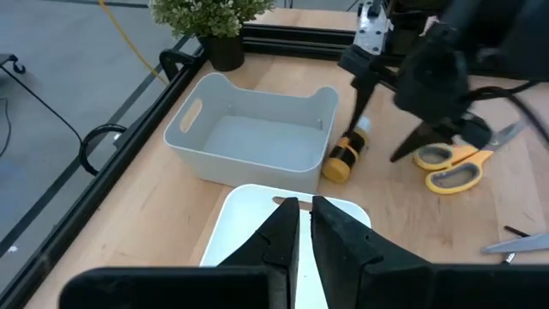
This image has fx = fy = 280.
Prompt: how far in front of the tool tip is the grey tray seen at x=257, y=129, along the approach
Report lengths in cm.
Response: 32.1 centimeters

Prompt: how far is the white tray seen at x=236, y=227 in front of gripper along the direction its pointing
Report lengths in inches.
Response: 6.2 inches

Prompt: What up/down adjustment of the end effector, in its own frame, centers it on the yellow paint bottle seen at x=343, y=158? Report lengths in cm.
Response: 6.4 centimeters down

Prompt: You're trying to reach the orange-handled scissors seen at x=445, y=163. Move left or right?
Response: right

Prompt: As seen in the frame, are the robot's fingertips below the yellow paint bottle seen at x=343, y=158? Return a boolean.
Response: true

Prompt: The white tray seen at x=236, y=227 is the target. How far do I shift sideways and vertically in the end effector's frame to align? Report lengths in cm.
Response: 5.4 centimeters left; 11.7 centimeters down

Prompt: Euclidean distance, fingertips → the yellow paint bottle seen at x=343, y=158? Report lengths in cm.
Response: 24.8 centimeters

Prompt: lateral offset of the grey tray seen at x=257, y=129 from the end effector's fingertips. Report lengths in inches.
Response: 1.6 inches left

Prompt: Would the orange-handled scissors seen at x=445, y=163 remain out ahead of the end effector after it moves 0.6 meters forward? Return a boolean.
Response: false

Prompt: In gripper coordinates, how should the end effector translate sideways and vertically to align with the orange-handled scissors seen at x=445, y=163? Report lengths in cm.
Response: 20.7 centimeters right; 7.4 centimeters down

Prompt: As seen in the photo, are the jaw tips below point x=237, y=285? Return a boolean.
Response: false

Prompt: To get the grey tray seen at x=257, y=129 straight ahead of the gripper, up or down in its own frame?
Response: down

